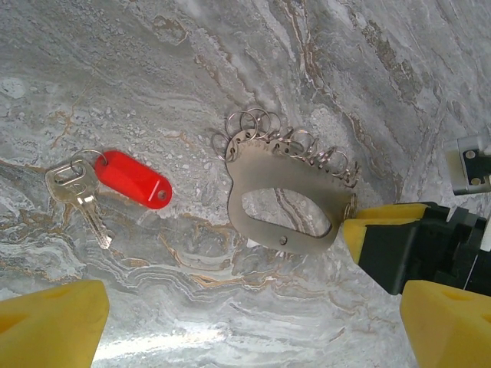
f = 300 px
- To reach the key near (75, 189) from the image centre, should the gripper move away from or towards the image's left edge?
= towards
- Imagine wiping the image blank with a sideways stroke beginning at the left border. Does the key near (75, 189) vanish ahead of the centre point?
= yes
